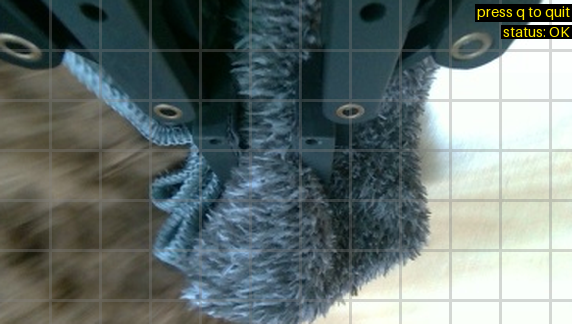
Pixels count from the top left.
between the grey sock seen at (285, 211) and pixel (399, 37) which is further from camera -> The grey sock seen at (285, 211).
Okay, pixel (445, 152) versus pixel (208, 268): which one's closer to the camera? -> Pixel (208, 268).
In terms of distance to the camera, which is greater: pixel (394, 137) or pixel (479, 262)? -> Pixel (479, 262).
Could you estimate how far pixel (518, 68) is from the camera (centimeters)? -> 11.8 cm.
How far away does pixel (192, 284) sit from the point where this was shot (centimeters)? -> 10.6 cm.
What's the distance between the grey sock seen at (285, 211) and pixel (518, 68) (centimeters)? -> 10.0 cm.
